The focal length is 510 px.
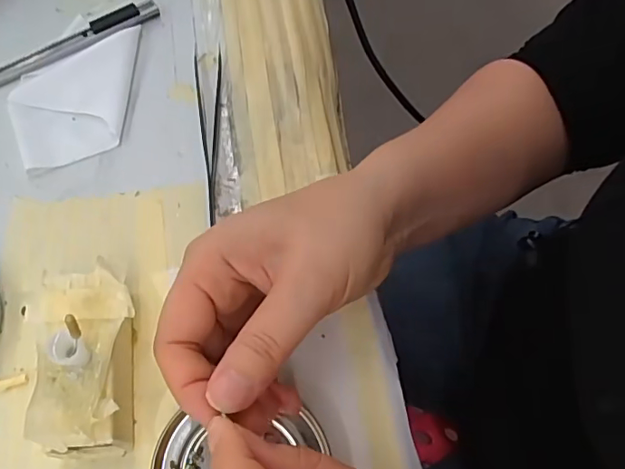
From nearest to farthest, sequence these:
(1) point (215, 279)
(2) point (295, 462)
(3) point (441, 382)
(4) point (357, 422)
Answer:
(2) point (295, 462), (1) point (215, 279), (4) point (357, 422), (3) point (441, 382)

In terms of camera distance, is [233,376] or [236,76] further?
[236,76]

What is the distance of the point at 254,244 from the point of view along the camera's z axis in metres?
0.20

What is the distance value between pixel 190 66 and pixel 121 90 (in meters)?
0.05

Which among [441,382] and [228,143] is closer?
[228,143]

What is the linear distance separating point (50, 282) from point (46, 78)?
0.493ft

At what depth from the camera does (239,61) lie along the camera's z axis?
328 mm

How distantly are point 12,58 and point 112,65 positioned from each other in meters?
0.07

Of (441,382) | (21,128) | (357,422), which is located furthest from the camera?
(441,382)

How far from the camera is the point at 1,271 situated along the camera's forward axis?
10.44 inches

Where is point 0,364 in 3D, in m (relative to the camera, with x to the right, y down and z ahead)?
(-0.157, 0.065, 0.243)

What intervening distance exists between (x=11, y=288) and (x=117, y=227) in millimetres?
64

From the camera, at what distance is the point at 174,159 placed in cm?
30.1

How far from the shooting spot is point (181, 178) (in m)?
0.30

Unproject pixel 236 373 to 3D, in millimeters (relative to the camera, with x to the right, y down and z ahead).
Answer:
(-27, 50, 178)

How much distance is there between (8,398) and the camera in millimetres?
234

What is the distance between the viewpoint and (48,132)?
0.986ft

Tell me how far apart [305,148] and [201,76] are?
83mm

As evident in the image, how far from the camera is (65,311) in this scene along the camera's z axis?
22.4cm

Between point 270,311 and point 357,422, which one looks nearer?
point 270,311

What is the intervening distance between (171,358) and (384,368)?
0.12 m

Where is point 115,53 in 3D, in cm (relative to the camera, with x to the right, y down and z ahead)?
(-12.3, -11.1, 32.4)

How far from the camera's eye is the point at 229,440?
157mm
